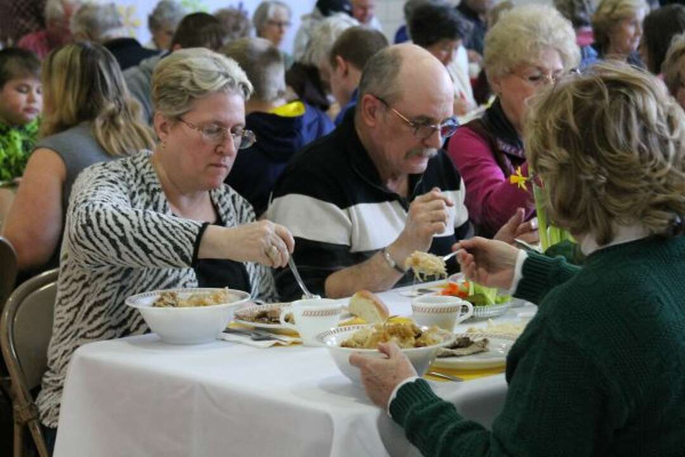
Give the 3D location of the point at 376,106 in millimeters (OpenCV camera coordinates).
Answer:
(100, -360, 5318)

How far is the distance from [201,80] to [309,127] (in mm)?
3000

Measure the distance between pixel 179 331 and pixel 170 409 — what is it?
318 millimetres

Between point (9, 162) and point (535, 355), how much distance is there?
20.9 feet

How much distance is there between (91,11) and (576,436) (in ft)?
27.5

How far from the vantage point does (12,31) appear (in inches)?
500

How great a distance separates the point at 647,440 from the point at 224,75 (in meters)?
2.19

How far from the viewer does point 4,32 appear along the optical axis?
41.7ft

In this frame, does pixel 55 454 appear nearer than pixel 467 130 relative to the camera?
Yes

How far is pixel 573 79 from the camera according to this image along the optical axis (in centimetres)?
287

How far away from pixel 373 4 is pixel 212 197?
9.25 m

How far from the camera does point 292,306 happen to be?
152 inches

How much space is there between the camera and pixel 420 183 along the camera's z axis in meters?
5.50

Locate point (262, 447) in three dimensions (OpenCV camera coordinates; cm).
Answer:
(-14, 39, 324)

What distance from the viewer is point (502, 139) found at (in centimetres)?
644

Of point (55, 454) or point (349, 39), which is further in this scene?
point (349, 39)

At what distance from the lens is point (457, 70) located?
10158 millimetres

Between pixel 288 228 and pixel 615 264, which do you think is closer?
pixel 615 264

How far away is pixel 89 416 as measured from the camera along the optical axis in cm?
385

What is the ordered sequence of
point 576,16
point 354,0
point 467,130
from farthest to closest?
1. point 354,0
2. point 576,16
3. point 467,130

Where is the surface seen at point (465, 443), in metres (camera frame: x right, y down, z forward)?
(0.20, 0.34, 2.88)

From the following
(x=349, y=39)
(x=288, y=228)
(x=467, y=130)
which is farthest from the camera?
(x=349, y=39)

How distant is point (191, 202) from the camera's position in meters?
4.79
